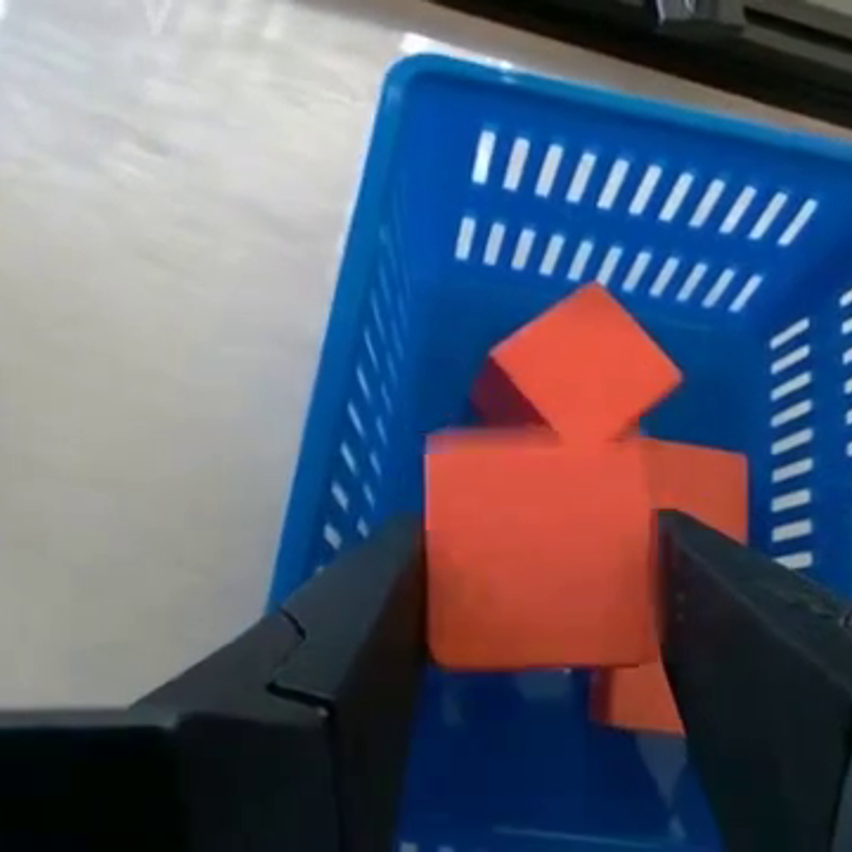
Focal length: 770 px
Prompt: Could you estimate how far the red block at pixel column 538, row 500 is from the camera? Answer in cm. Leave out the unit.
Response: 9.6

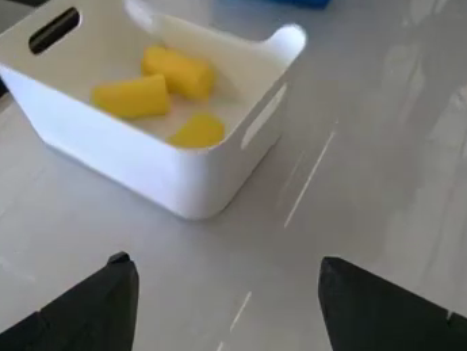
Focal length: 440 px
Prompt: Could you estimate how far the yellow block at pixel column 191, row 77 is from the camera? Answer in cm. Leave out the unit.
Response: 35.9

